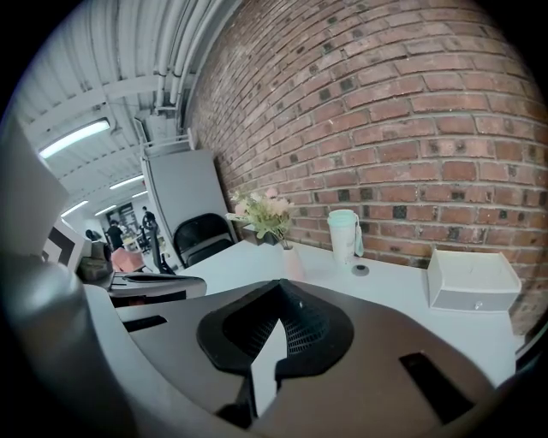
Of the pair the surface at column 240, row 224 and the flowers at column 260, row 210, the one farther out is the surface at column 240, row 224.
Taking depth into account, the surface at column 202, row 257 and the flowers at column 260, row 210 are 84.8 centimetres apart.
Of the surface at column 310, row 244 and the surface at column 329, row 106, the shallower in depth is the surface at column 329, row 106.
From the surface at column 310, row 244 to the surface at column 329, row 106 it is 56.8 centimetres.
